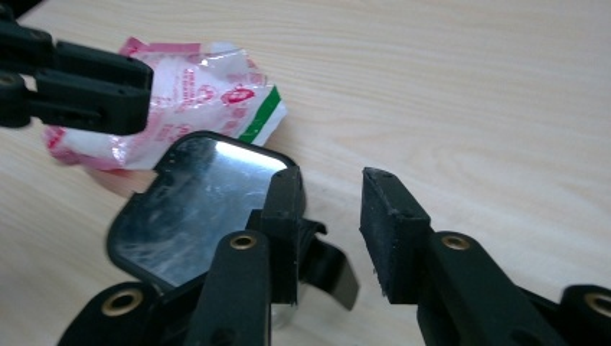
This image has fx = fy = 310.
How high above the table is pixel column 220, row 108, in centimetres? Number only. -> 3.1
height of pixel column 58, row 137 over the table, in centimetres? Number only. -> 2.0
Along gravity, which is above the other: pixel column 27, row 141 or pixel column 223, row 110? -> pixel column 223, row 110
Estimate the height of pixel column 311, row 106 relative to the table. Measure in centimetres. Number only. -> 0.0
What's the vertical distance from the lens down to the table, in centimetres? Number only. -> 20.4
